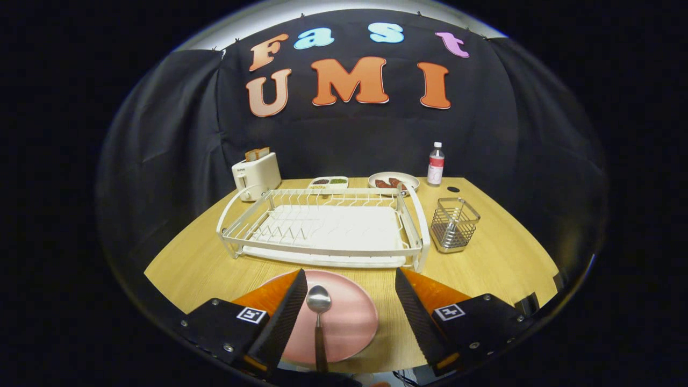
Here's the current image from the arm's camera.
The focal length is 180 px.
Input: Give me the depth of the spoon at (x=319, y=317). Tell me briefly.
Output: Maybe 19.2 centimetres.
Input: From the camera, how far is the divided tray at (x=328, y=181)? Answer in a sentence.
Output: The camera is 67.6 centimetres from the divided tray at (x=328, y=181).
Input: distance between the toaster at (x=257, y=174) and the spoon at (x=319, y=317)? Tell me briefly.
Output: ~51.5 centimetres
